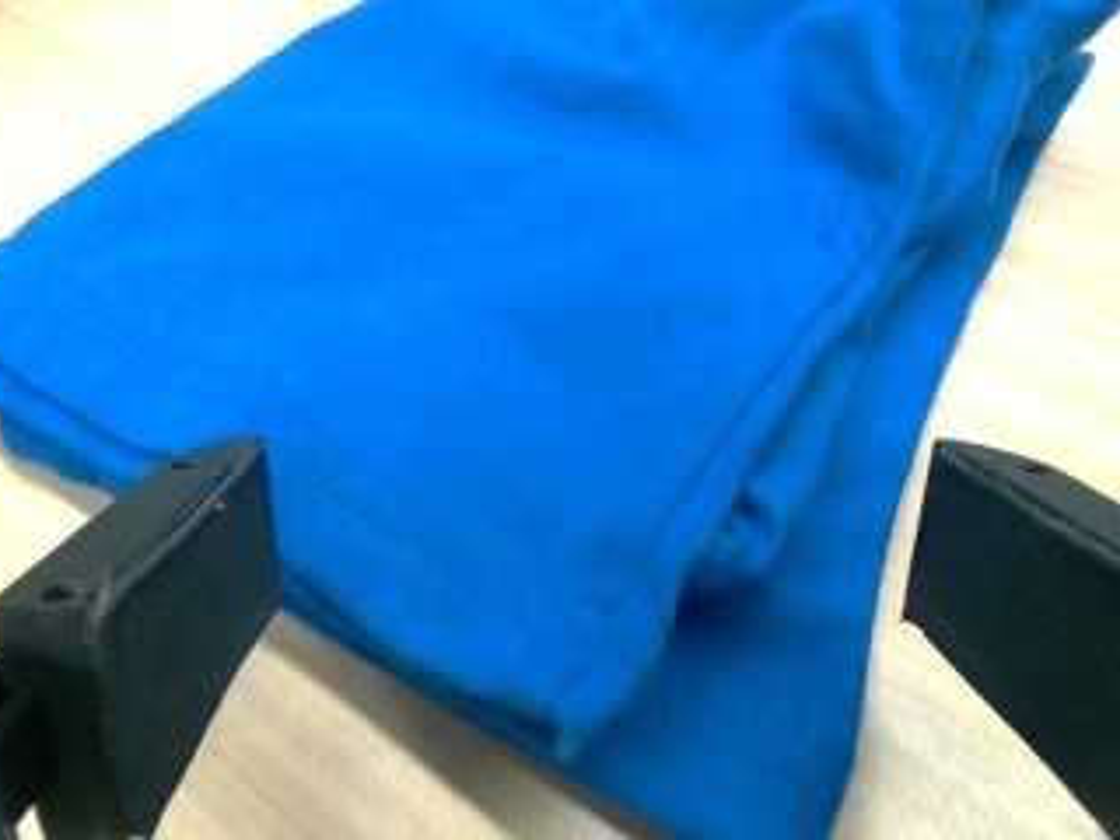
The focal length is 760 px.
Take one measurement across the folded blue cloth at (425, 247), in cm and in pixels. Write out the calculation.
Real span ~ 16.5 cm
Edges: (137, 145), (921, 424)
Apparent span = sqrt((921 - 137)**2 + (424 - 145)**2) = 832 px
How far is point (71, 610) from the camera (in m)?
0.06
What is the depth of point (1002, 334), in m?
0.15
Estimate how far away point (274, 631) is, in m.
0.12
